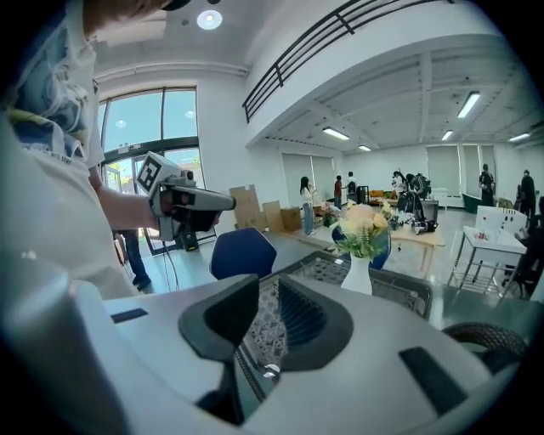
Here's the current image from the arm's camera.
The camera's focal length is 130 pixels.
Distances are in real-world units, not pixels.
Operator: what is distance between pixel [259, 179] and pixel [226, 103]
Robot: 2.46 meters
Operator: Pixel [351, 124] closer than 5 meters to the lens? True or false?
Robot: true
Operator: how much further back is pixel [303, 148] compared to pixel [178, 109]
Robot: 1.96 meters
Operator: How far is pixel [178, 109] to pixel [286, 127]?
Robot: 2.99 meters
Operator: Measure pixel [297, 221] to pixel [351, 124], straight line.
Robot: 3.23 meters
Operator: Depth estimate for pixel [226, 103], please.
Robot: 2.84 meters
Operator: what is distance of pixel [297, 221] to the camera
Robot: 3.89 meters
